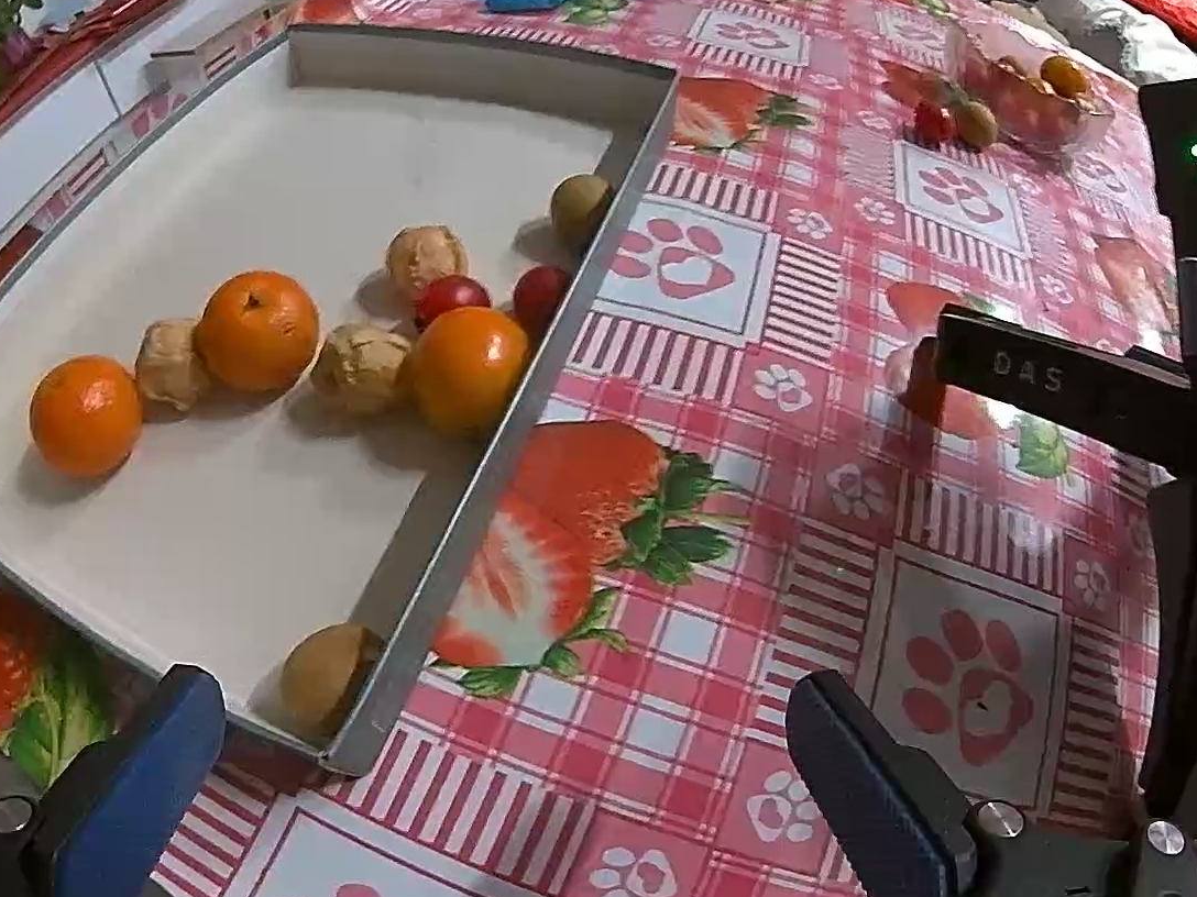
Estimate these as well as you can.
### the pale walnut-like fruit at (358, 373), width
I need it in meters. Answer in JSON.
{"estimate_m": 0.027}

### What distance separates the white tray at (248, 525) from the camera? I need it in meters. Answer in JSON.
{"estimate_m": 0.186}

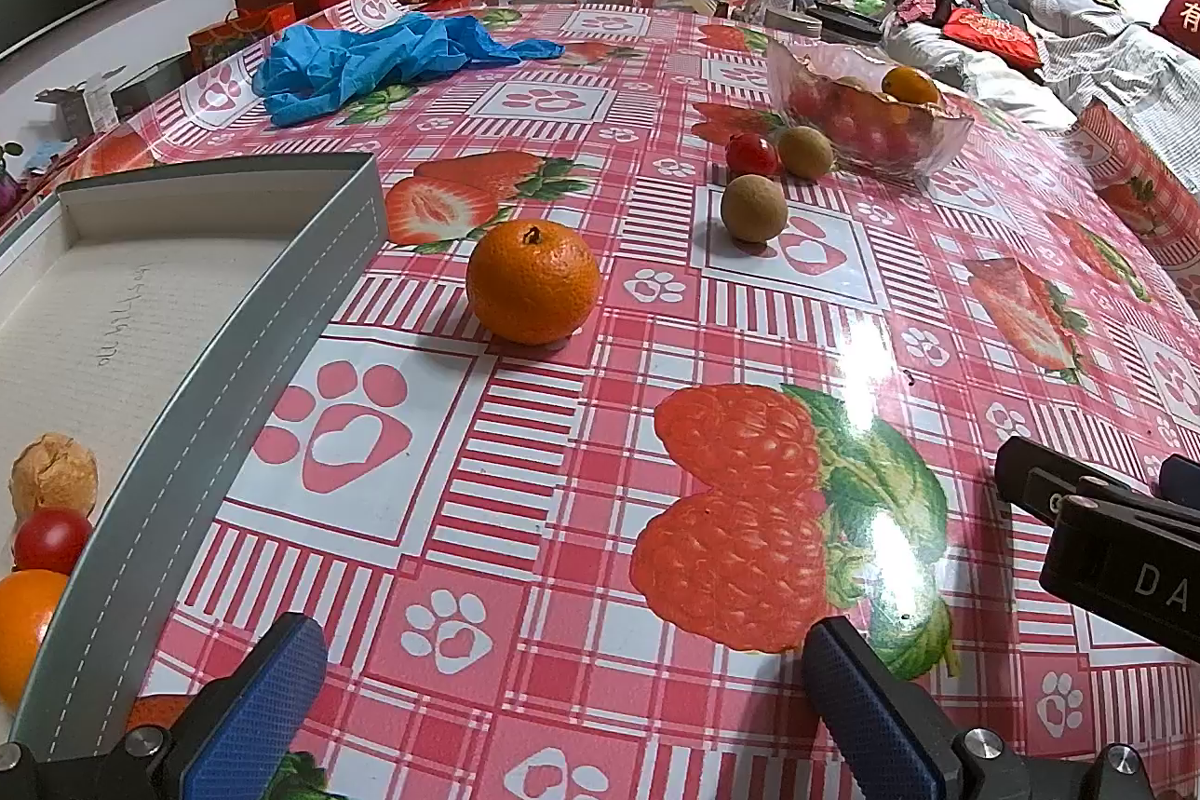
### the orange at (529, 278), width
I need it in meters. Answer in JSON.
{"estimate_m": 0.036}

### What distance separates the tray at (146, 320) from the camera? I need it in meters. Answer in JSON.
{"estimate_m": 0.169}

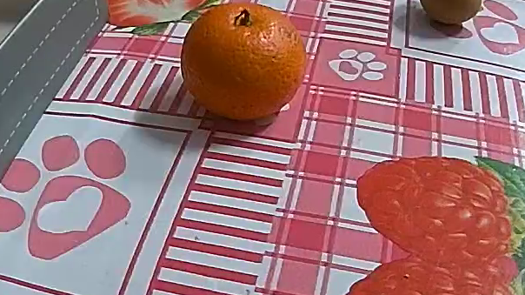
### What distance separates the orange at (241, 53) from the camera? I need it in meters. Answer in JSON.
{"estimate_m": 0.143}

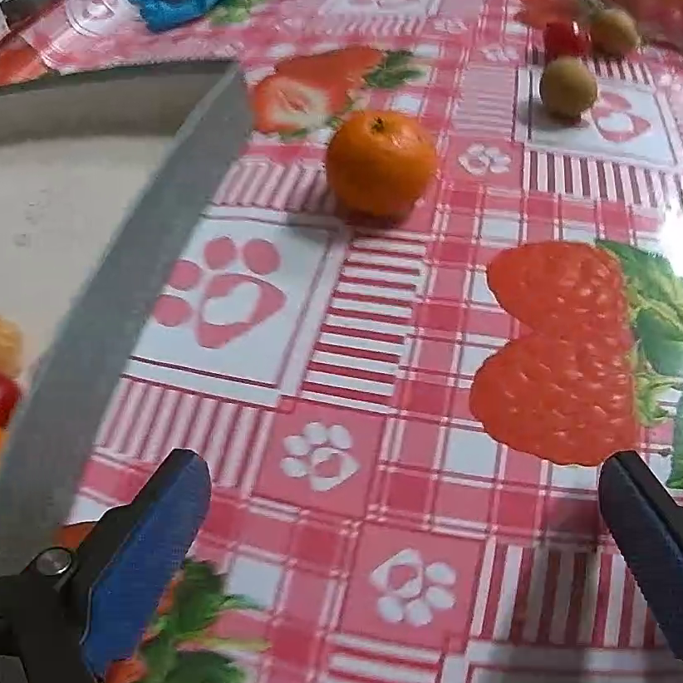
### What distance separates the orange at (381, 157) from the camera? I need it in meters. Answer in JSON.
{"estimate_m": 0.154}

